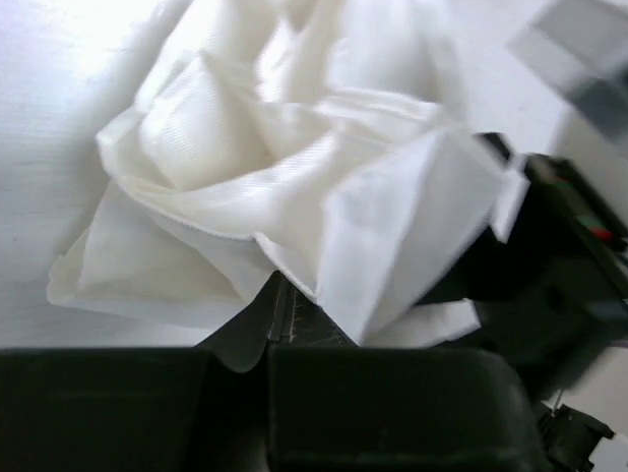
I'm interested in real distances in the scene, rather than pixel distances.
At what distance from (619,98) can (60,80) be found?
187mm

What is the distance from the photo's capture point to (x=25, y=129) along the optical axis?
148mm

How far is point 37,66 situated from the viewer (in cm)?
14.4

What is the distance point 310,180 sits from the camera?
148 mm

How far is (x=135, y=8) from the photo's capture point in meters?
0.156

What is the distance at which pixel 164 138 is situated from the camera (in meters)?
0.173

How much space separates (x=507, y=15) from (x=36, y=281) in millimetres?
346

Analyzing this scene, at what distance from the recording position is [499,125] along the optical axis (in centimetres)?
34.0

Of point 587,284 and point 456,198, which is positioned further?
point 456,198

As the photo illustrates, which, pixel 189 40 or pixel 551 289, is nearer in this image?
pixel 551 289

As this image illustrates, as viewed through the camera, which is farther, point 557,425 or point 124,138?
point 557,425

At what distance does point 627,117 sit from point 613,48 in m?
0.019

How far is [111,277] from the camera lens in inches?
6.89

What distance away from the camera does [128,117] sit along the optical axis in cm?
16.4

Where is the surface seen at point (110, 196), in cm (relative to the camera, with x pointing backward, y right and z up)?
(-17.0, -8.8, 1.7)

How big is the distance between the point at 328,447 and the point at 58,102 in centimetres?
17.2

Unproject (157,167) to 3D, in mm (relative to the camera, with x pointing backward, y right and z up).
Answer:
(-175, -69, 30)

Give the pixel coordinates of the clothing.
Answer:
[293, 162]
